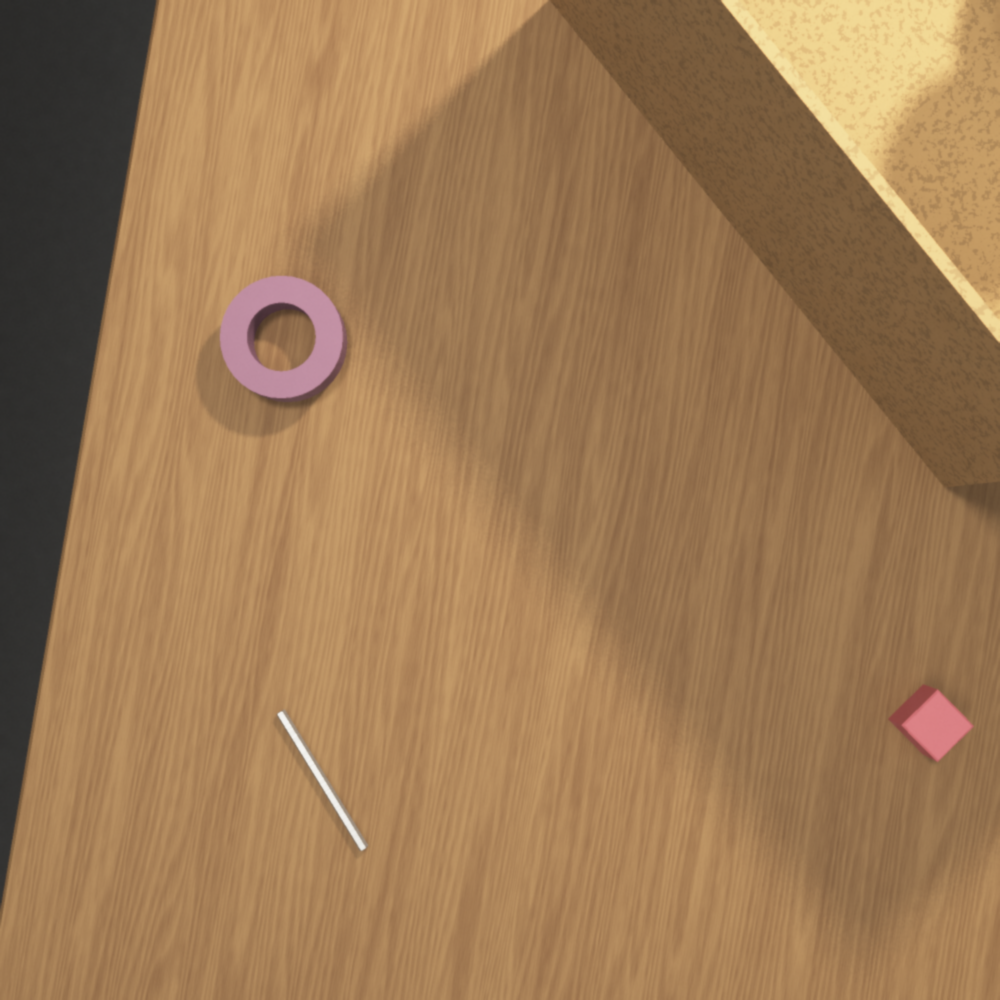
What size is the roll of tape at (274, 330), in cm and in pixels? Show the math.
Actual span ≈ 5.9 cm
Endpoints: (238, 294), (328, 384)
Span in the image = sqrt((328 - 238)^2 + (384 - 294)^2) = 127 px
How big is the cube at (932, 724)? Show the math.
Actual span ≈ 2.9 cm
Endpoints: (907, 699), (953, 745)
Span in the image = sqrt((953 - 907)^2 + (745 - 699)^2) = 65 px
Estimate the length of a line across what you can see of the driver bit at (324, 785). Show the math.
Actual span ≈ 7.5 cm
Endpoints: (280, 712), (363, 848)
Span in the image = sqrt((363 - 280)^2 + (848 - 712)^2) = 159 px
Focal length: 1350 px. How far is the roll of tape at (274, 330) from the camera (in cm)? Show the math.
Distance from the camera = focal length * actual span / span in the image = 1350 * 5.9 / 127 = 62.7 cm
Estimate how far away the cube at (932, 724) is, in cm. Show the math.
Distance from the camera = focal length * actual span / span in the image = 1350 * 2.9 / 65 = 60.2 cm
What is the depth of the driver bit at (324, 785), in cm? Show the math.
Distance from the camera = focal length * actual span / span in the image = 1350 * 7.5 / 159 = 63.7 cm
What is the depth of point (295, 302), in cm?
62.7
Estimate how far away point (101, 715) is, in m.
0.641
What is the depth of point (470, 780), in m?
0.640
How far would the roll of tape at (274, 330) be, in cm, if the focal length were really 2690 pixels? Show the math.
Distance from the camera = focal length * actual span / span in the image = 2690 * 5.9 / 127 = 125.0 cm
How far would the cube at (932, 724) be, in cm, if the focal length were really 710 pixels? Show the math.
Distance from the camera = focal length * actual span / span in the image = 710 * 2.9 / 65 = 31.7 cm
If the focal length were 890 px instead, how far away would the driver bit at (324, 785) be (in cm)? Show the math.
Distance from the camera = focal length * actual span / span in the image = 890 * 7.5 / 159 = 42.0 cm
